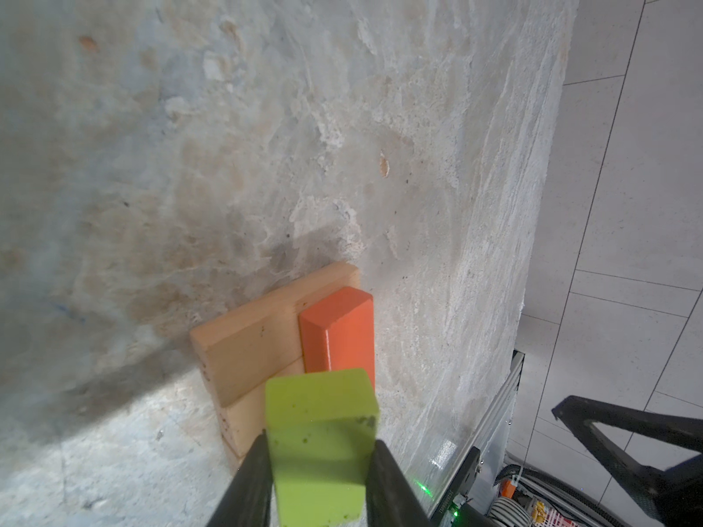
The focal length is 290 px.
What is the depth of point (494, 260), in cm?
31.6
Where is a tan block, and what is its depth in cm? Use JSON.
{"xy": [248, 344], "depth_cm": 10.3}
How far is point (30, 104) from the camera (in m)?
0.066
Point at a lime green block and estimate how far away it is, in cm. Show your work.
Position in the image: (321, 420)
Edges: (270, 455), (373, 443)
Span in the image = √((373 - 270)² + (455 - 443)²) = 104 px
Physical span ≈ 2.8 cm
Depth = focal length × physical span / span in the image = 290 × 2.8 / 104 = 7.8 cm
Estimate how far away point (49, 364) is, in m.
0.079
